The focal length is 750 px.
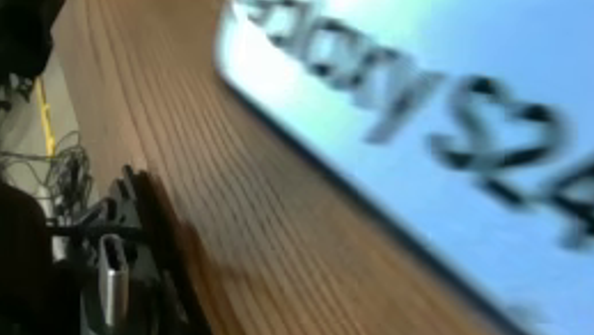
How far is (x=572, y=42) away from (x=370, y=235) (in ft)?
0.99

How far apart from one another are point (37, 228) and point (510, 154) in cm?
36.0

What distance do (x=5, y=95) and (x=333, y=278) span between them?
3.92 m

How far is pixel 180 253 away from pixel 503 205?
16.79 inches

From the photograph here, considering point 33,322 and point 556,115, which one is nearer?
point 556,115

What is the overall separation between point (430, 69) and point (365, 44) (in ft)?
0.04

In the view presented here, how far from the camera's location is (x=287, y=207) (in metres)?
0.42

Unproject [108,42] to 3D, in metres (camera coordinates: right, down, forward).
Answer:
(-0.183, -0.122, 0.705)

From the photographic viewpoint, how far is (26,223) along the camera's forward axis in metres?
0.38

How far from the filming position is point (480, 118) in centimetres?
7.3

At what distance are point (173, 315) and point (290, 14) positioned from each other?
354 mm

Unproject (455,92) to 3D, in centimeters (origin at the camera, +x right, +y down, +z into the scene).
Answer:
(1.4, -0.7, 7.6)

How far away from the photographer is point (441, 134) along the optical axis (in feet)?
0.25

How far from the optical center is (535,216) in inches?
2.64

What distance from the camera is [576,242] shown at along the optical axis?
0.06m

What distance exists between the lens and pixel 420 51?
8.0cm

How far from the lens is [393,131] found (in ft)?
0.27

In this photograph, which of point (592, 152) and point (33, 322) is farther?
point (33, 322)

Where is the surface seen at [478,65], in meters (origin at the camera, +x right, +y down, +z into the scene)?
(0.016, -0.010, 0.074)

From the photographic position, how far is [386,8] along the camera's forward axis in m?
0.09
